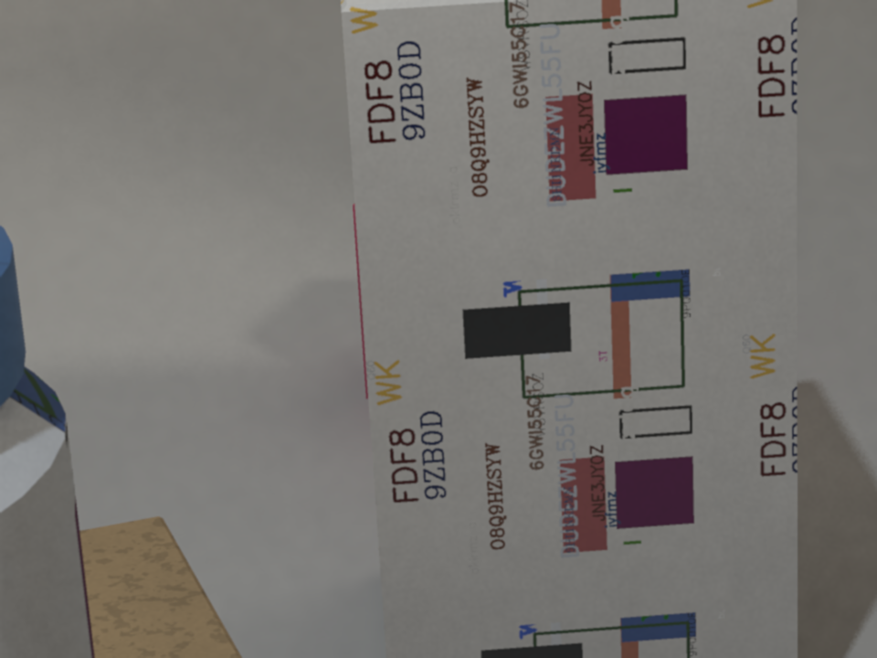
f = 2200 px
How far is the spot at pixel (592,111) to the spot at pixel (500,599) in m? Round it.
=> 0.08 m
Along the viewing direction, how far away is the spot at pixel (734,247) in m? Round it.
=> 0.32 m
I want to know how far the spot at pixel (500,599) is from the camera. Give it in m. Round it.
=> 0.33 m
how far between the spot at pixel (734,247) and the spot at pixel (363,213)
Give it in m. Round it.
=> 0.05 m
